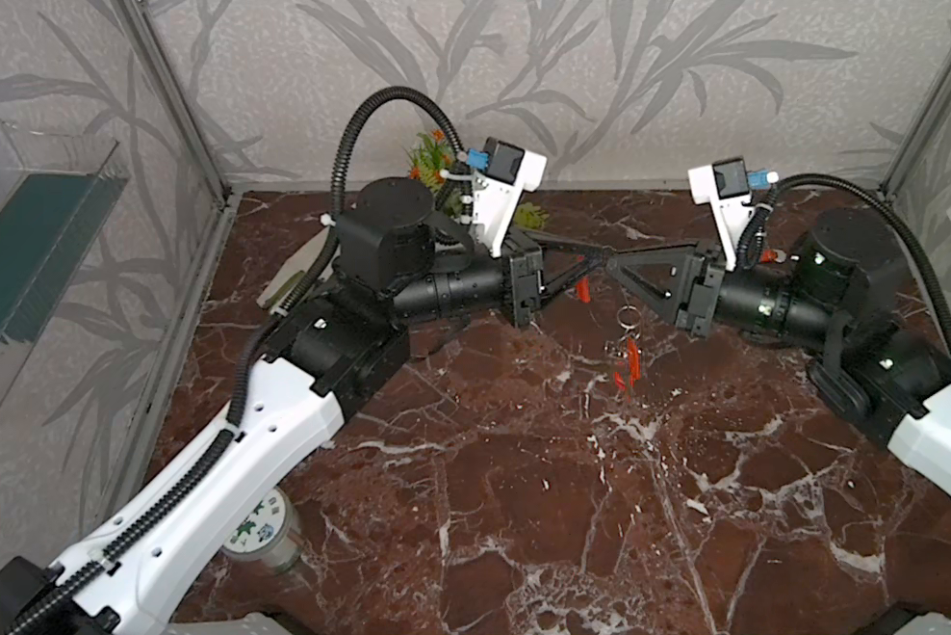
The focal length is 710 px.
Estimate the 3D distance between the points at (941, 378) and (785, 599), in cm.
43.4
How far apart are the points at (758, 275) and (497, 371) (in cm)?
50.3
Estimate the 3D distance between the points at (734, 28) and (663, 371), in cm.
52.2
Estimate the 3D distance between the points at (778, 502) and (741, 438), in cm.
9.1
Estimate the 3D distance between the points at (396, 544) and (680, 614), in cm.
34.1
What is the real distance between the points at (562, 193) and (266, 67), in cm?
52.3
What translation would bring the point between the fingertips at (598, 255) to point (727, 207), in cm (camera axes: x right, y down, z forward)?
10.5, -4.1, -3.5
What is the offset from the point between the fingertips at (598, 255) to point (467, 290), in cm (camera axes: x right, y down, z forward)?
-11.2, 2.8, -6.1
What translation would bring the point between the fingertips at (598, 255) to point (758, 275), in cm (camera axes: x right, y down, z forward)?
13.2, 1.6, -3.5
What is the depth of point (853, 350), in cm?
54.5
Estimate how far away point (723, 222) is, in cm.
59.4
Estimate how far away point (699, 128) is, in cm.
120.4
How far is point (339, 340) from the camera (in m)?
0.51
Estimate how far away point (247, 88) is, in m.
1.12
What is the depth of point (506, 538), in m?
0.86
